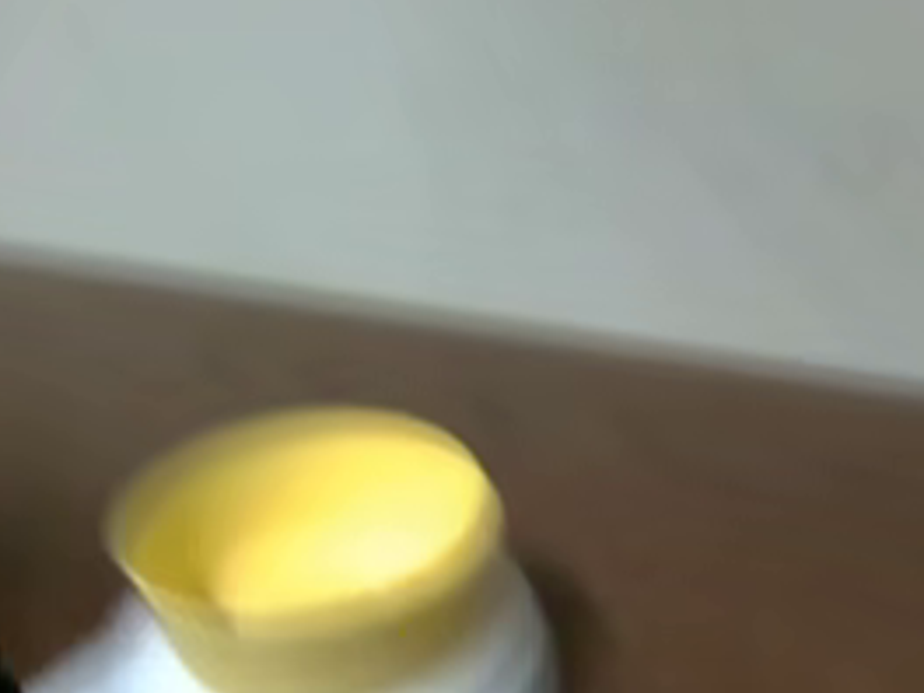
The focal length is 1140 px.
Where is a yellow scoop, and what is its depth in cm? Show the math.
Position in the image: (306, 530)
Opposite edges: (166, 625), (476, 470)
Size in pixels = sqrt((476 - 166)^2 + (625 - 470)^2) = 347 px
Actual size: about 11.5 cm
Depth = focal length * actual size / size in pixels = 1140 * 11.5 / 347 = 37.8 cm
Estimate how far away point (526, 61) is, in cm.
66.5
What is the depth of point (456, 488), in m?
0.40
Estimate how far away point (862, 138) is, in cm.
59.9
